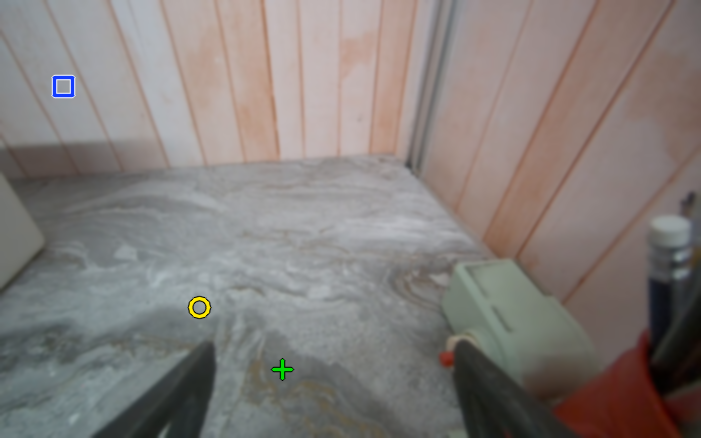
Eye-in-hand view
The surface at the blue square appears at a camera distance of 37.0 cm.
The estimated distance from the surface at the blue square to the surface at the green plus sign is 50.5 cm.
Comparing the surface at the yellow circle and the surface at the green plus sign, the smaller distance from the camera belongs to the surface at the green plus sign.
